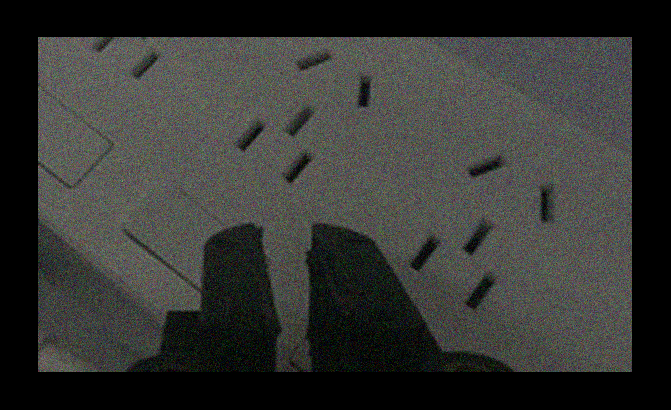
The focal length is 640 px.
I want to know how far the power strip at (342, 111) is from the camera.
140mm
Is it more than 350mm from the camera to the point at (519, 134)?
no
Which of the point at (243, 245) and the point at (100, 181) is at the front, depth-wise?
the point at (243, 245)
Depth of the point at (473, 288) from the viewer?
126mm
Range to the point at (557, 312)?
125mm
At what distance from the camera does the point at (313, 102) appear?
140mm
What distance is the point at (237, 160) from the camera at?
134mm
